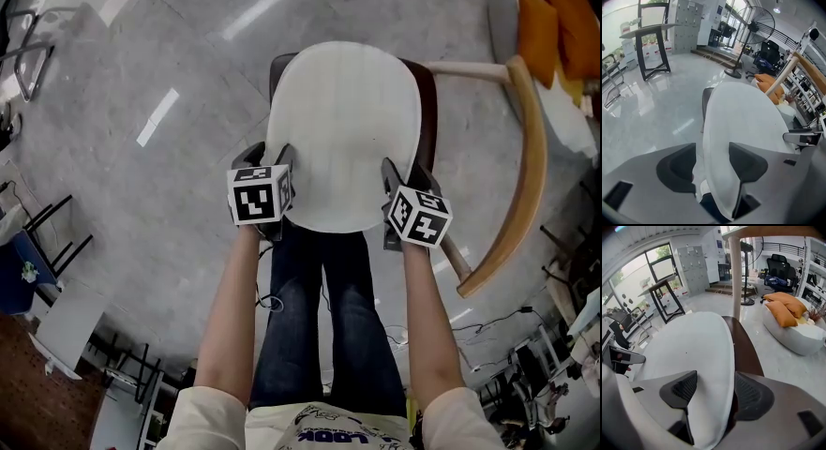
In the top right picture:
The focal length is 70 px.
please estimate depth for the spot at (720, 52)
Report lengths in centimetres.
196.2
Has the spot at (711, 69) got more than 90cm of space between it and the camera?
yes
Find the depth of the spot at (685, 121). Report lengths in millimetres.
610
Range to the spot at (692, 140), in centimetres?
53.6
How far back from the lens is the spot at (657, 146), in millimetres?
434
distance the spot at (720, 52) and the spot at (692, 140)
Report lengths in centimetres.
288.9
